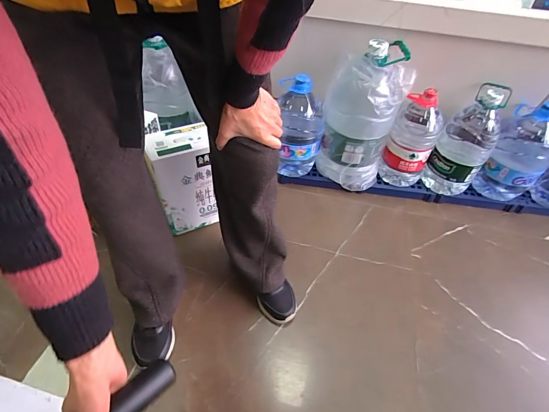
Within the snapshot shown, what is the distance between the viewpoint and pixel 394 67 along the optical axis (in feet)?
2.97

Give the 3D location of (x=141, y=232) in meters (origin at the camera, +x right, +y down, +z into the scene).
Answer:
(-0.238, 0.047, 0.592)

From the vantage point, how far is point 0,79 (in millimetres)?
226

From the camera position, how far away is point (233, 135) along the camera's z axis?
22.02 inches

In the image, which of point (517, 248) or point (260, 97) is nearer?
point (260, 97)

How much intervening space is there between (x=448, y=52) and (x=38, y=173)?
1166 millimetres

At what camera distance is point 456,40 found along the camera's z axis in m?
1.03

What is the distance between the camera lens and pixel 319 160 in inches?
45.99

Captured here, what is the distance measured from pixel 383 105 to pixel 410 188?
1.161ft

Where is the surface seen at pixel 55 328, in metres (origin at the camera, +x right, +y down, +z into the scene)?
(-0.232, 0.130, 0.349)

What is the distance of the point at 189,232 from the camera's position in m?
1.04

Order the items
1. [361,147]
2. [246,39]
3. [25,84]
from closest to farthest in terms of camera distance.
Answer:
[25,84] < [246,39] < [361,147]

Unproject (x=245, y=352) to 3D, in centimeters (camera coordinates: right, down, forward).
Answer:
(-7.3, 36.1, 81.5)

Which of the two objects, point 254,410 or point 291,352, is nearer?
point 254,410

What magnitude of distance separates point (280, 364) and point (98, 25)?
2.466ft

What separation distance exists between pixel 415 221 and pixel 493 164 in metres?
0.29

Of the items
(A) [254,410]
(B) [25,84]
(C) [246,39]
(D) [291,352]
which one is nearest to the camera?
(B) [25,84]

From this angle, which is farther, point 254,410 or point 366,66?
point 366,66

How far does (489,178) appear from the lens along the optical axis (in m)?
1.09

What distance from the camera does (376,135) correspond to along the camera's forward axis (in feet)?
3.29

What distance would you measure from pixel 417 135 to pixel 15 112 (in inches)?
40.90

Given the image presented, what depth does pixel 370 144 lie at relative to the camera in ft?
3.36

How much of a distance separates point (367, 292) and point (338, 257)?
14.2 cm
